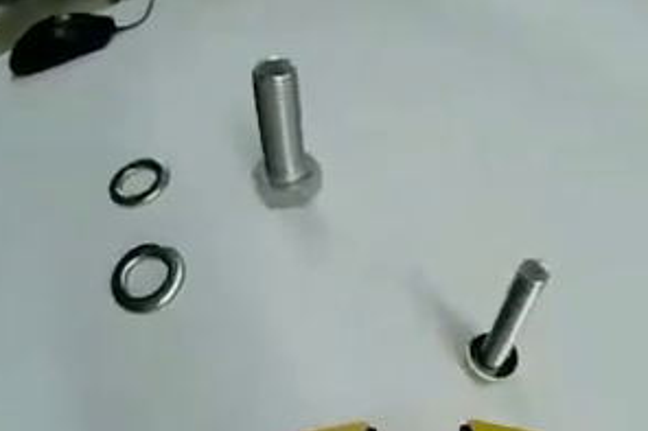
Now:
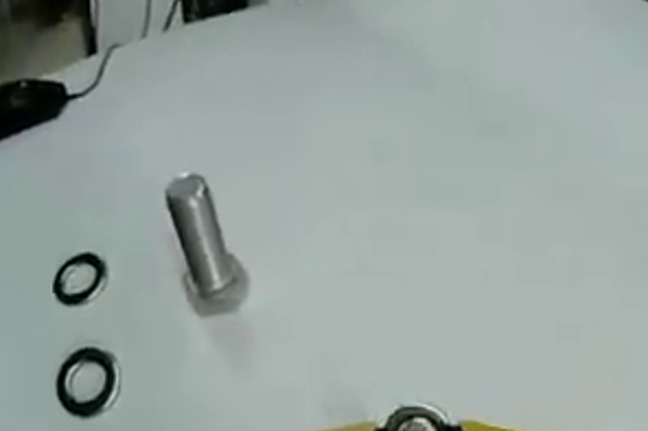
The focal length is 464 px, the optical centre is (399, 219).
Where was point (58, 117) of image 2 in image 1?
[105, 47]
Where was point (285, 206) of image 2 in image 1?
[349, 117]
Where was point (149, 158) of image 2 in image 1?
[203, 80]
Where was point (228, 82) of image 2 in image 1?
[281, 14]
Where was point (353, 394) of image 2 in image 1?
[427, 283]
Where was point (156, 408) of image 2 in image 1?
[220, 299]
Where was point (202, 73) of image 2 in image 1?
[253, 7]
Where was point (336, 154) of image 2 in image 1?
[395, 75]
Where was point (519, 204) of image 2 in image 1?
[573, 126]
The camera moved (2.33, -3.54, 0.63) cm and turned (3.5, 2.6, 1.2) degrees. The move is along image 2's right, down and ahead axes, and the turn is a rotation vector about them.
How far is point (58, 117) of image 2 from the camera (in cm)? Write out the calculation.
Same point in image 1: (105, 47)
Lens distortion: too large to triangulate
Estimated depth ≈ 32.0 cm
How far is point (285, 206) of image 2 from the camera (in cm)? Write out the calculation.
Same point in image 1: (349, 117)
Lens distortion: small
Without the rotation = (349, 117) rotated by (-3.5, -2.6, -1.2) degrees = (326, 147)
Shift in y = 147 - 206 = -59 px
Pixels from centre = 147 - 219 = -72 px
Depth = (focal length × move down - pixels from centre × move ahead) / shift = (464 × (-3.54) - (-72) × 0.63) / (-59) = (-1642.56 - (-45.36)) / (-59) = -1597.2 / (-59) = 27.1 cm
